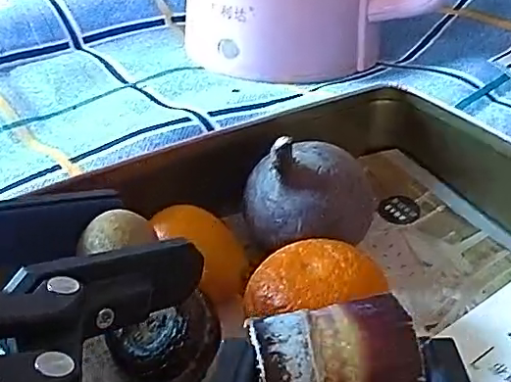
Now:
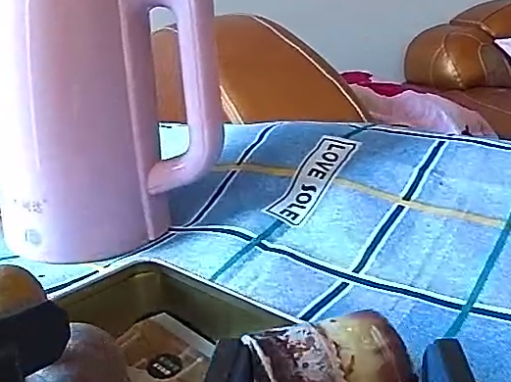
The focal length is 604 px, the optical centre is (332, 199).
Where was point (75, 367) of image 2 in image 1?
[319, 194]
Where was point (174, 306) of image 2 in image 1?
[412, 142]
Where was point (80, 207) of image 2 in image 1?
[290, 22]
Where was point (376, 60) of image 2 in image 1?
out of view
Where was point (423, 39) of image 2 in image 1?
out of view
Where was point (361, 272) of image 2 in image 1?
out of view
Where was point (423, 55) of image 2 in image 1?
out of view
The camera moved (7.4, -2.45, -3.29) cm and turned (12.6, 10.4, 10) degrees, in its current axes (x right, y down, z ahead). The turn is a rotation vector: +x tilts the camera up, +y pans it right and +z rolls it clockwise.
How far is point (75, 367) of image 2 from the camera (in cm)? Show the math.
Match in image 1: (319, 194)
Lens distortion: too large to triangulate
Estimated depth ~ 23.5 cm
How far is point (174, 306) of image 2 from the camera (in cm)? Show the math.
Match in image 1: (412, 142)
Lens distortion: too large to triangulate
Estimated depth ~ 32.5 cm
